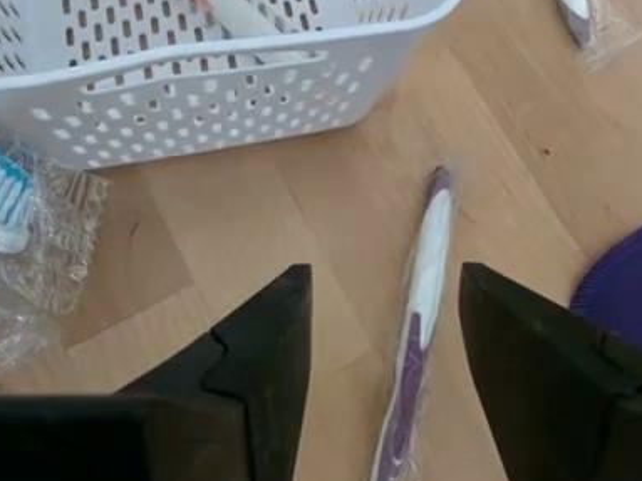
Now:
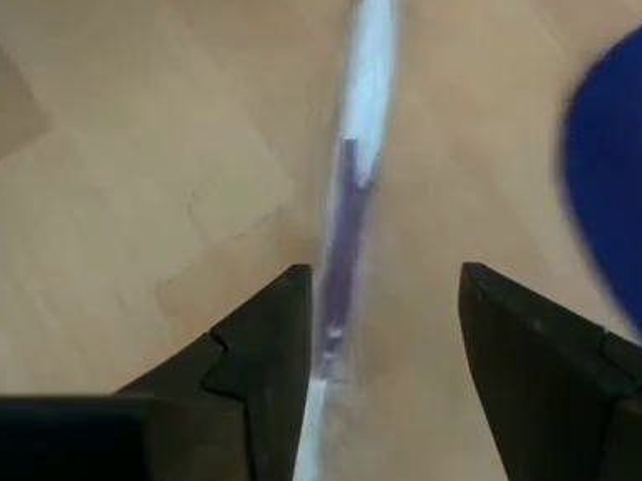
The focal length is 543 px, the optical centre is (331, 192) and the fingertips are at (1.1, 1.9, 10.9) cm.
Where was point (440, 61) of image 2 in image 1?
[483, 252]
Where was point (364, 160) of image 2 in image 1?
[426, 327]
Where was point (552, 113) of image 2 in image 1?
[565, 295]
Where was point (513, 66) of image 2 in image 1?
[537, 258]
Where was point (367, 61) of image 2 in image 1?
[431, 253]
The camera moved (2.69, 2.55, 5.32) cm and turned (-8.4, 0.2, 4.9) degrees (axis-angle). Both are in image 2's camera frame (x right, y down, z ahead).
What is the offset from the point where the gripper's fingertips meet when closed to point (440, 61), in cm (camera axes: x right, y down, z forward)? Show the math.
Same point in image 1: (483, 252)
Lens distortion: small
With the camera's turn undone = (483, 252) rotated by (8.4, -0.2, -4.9) degrees = (482, 159)
Disparity in y = 159 - 61 = 98 px
Pixels from centre = 159 - 192 = -33 px
Depth = (focal length * move down - pixels from centre * move ahead) / disparity = (543 * 2.55 - (-33) * 5.32) / 98 = (1384.65 - (-175.56)) / 98 = 1560.21 / 98 = 15.9 cm
Right of the camera = (x - centre x) * depth / focal length = (440 - 331) * 15.9 / 543 = 3.2 cm
Down from the camera = (y - centre y) * depth / focal length = (61 - 192) * 15.9 / 543 = -3.8 cm
Offset = (right, down, depth) - fingertips = (3.2, -3.8, 15.9) - (1.1, 1.9, 10.9) = (2.1, -5.7, 5.0) cm
Between the fingers? no
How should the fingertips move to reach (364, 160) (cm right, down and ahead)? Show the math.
Same point in image 1: (426, 327)
Lens distortion: small
With the camera's turn undone = (426, 327) rotated by (8.4, -0.2, -4.9) degrees = (429, 237)
Disparity in y = 237 - 160 = 77 px
Pixels from centre = 237 - 192 = 45 px
Depth = (focal length * move down - pixels from centre * move ahead) / disparity = (543 * 2.55 - 45 * 5.32) / 77 = (1384.65 - 239.4) / 77 = 1145.25 / 77 = 14.9 cm
Right of the camera = (x - centre x) * depth / focal length = (364 - 331) * 14.9 / 543 = 0.9 cm
Down from the camera = (y - centre y) * depth / focal length = (160 - 192) * 14.9 / 543 = -0.9 cm
Offset = (right, down, depth) - fingertips = (0.9, -0.9, 14.9) - (1.1, 1.9, 10.9) = (-0.2, -2.8, 4.0) cm
Between the fingers? no
